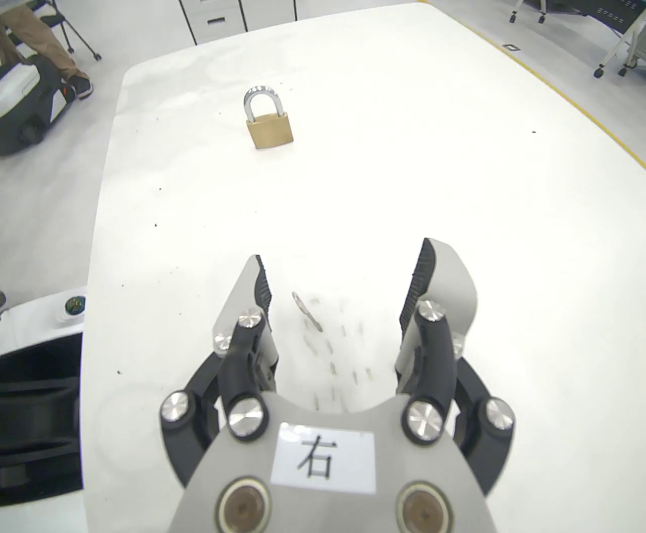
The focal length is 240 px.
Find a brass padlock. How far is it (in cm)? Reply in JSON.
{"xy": [268, 129], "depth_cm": 25.6}
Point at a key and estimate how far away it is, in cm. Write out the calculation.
Pixel: (305, 310)
Edge pixels: (292, 293), (321, 332)
Size in the image = √((321 − 292)² + (332 − 293)²) = 49 px
Actual size ≈ 3.8 cm
Distance from the camera = focal length × actual size ÷ size in the image = 240 × 3.8 ÷ 49 = 18.6 cm
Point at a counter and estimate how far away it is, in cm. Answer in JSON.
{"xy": [404, 150], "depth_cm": 26.2}
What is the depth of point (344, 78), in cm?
33.5
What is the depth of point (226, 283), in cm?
20.1
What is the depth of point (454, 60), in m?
0.348
